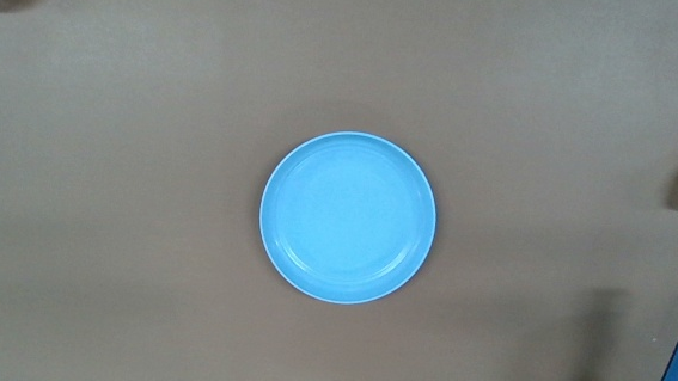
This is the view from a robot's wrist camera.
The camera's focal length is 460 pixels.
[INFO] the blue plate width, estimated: 198 mm
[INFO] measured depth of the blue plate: 533 mm
